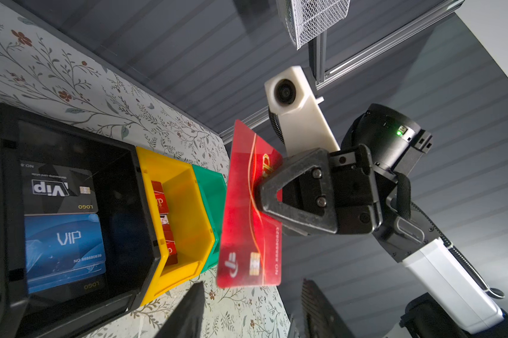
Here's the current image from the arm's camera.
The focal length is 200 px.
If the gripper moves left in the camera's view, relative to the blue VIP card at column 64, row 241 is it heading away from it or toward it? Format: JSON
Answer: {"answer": "toward it"}
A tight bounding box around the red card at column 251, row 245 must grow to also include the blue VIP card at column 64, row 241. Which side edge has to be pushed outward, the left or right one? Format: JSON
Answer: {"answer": "left"}
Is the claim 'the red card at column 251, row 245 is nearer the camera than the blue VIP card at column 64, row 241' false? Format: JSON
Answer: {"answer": "no"}
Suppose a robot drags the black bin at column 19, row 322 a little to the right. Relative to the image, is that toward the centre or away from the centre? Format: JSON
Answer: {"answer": "toward the centre"}
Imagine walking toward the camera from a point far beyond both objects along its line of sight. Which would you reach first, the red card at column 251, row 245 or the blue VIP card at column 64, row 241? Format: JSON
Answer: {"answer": "the blue VIP card"}
